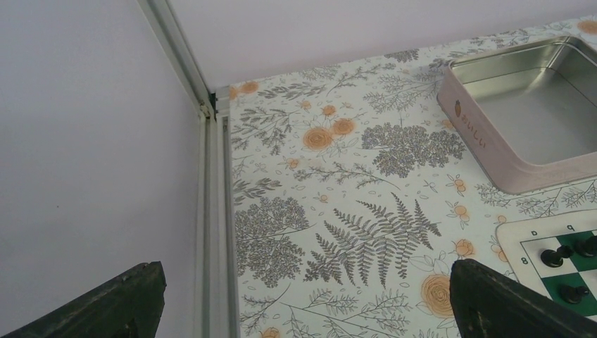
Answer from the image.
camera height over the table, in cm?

32.8 centimeters

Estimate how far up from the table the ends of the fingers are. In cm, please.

23.0 centimeters

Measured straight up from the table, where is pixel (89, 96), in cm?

17.6 centimeters

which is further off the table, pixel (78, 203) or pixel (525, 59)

pixel (78, 203)

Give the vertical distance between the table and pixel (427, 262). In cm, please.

0.0 centimeters

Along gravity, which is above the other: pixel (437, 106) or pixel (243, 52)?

pixel (243, 52)

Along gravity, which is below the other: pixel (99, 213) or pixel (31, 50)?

pixel (99, 213)

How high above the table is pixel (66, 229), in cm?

15.9 centimeters

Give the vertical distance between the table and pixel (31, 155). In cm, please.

20.0 centimeters

